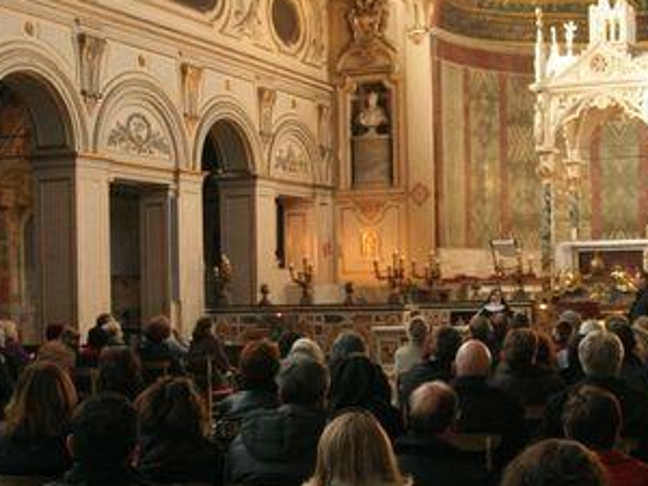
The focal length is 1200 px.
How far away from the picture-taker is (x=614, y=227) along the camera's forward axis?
24.8 meters

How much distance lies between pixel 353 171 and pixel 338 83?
178 cm

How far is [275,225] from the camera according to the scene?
22880 mm

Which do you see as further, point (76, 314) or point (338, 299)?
point (338, 299)

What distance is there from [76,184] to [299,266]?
6.99 m

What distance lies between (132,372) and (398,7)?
58.3 ft

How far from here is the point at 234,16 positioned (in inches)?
828

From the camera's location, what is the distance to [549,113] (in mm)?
21192

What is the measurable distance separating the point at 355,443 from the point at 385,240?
66.2 ft

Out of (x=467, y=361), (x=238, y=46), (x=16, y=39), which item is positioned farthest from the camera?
(x=238, y=46)

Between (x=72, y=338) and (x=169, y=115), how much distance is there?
8.16m

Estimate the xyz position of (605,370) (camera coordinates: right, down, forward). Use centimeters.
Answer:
(148, 67, 617)

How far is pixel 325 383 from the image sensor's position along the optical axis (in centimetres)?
543

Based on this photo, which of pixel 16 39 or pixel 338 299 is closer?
pixel 16 39

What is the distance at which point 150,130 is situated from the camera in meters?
19.0

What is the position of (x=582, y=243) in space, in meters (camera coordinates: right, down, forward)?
(4.95, -0.01, 22.69)

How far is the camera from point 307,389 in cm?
532

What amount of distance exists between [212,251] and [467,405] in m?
17.3

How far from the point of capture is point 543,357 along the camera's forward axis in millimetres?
8052

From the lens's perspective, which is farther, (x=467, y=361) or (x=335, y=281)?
(x=335, y=281)

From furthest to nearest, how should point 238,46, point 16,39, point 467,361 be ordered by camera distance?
point 238,46 > point 16,39 > point 467,361

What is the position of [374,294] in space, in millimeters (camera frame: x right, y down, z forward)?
(998, 1016, 23458)

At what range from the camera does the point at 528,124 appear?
25090 millimetres
